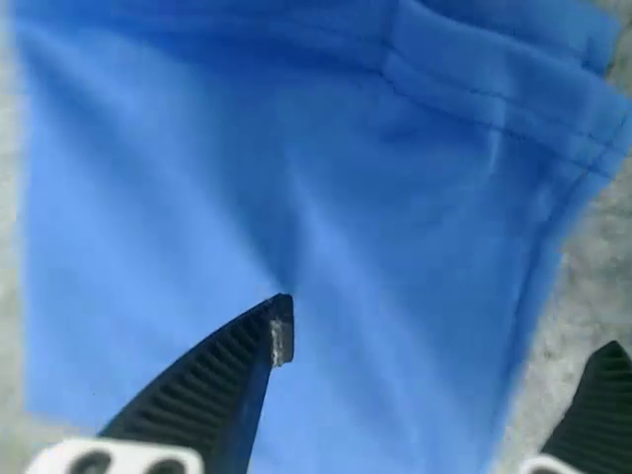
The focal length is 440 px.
ok so point <50, 351> and point <317, 116>, which one is further away from the camera in this shot point <50, 351>
how far away is point <332, 426> from point <50, 351> 104 millimetres
Point <475, 19> — depth? 109 millimetres
